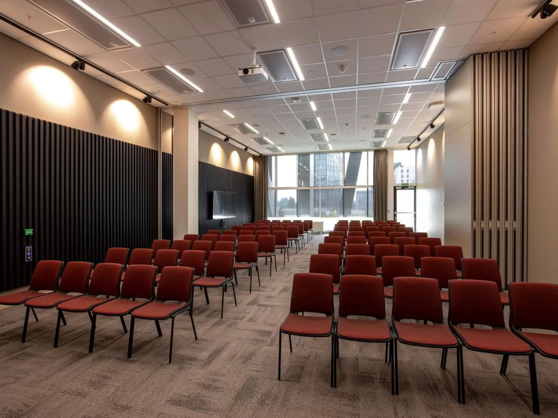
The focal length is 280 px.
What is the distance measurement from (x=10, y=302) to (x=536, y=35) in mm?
8623

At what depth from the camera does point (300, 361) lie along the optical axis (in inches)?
109

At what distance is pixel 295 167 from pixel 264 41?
10.7 m

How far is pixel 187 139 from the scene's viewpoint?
28.0ft

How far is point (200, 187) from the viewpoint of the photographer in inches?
406

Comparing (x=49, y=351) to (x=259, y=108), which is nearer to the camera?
(x=49, y=351)

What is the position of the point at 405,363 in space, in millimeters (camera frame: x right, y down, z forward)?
(1263, 1537, 2658)

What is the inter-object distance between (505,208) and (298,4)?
16.5ft

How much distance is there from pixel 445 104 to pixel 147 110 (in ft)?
26.0

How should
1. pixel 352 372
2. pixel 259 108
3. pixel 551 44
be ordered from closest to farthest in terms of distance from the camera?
pixel 352 372, pixel 551 44, pixel 259 108

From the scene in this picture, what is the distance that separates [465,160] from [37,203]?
8.15 metres

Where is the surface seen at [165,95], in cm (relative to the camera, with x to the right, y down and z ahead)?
(-300, -301, 760)

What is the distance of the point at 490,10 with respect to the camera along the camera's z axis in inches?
156

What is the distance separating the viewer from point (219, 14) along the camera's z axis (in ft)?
14.3

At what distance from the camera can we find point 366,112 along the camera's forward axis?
8476mm

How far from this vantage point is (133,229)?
24.6ft

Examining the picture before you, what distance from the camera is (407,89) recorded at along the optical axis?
6778 mm

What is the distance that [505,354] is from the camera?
208cm

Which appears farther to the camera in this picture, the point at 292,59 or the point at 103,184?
the point at 103,184

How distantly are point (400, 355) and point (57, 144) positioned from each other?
6826mm

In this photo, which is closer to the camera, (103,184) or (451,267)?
(451,267)

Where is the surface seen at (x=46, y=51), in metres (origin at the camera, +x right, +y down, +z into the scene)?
(-4.27, -2.91, 5.42)

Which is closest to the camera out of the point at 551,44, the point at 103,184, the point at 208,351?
the point at 208,351
